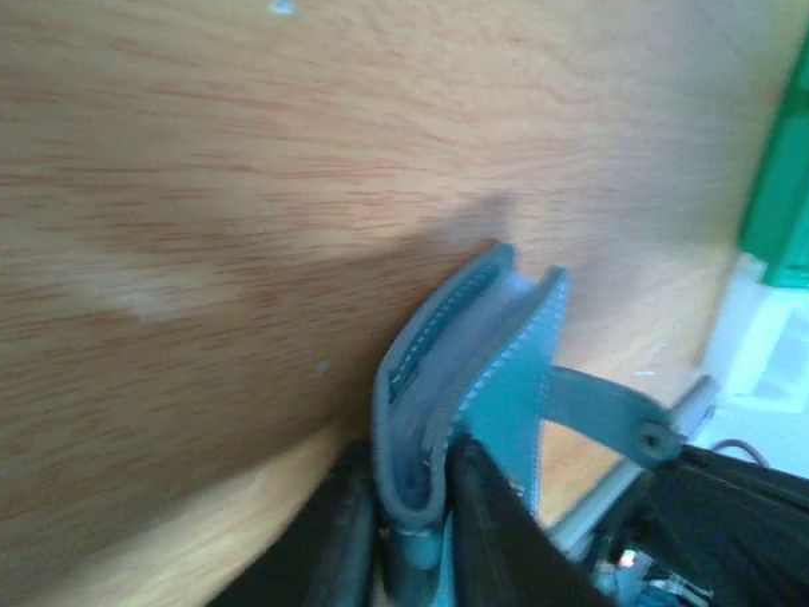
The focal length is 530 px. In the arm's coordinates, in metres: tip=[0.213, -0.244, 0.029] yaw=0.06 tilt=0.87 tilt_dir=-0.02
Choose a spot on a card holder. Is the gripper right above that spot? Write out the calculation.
Card holder: pixel (456, 367)
Spot straight below the gripper: (336, 412)
Offset right in the image ≈ 0.020 m
Offset up in the image ≈ 0.009 m
Image right, in the arm's axes = (cos(yaw), sin(yaw)) = (cos(0.06), sin(0.06)) = (0.998, 0.060)
Image up, in the arm's axes = (-sin(yaw), cos(yaw)) = (-0.060, 0.998)
Move = offset right · image right + offset up · image up = 0.020 · (0.998, 0.060) + 0.009 · (-0.060, 0.998) = (0.019, 0.010) m
Target = tip + move = (0.213, -0.244) + (0.019, 0.010) = (0.232, -0.234) m
Length of the move = √(0.019² + 0.010²) = 0.021 m
Lined up (within 0.02 m)? 0.021 ≥ 0.02, so no
